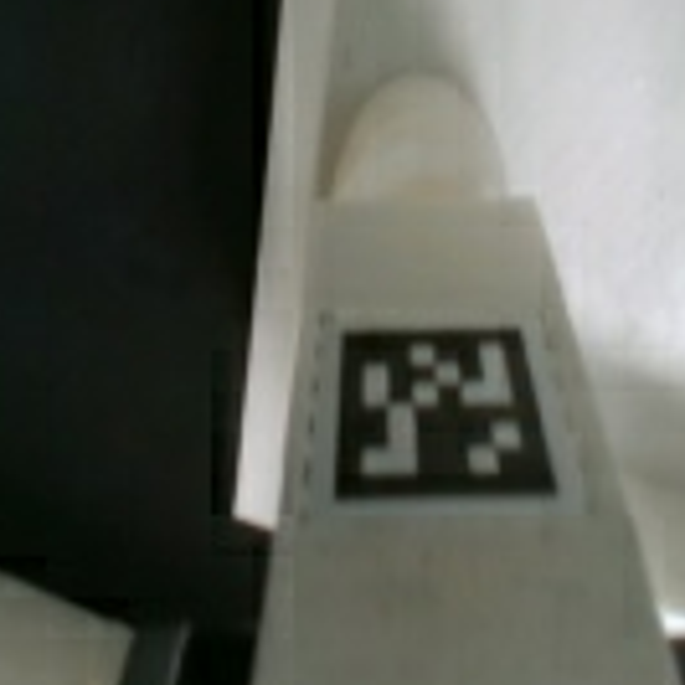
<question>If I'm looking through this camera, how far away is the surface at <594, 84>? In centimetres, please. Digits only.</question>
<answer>14.2</answer>
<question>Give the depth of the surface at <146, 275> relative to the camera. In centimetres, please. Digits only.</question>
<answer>15.9</answer>
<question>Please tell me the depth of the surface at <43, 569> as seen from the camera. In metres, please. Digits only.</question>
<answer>0.176</answer>
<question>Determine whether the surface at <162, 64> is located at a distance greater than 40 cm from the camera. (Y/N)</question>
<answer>N</answer>
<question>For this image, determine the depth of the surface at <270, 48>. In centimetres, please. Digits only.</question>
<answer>14.7</answer>
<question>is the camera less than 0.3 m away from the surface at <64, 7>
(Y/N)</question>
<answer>Y</answer>
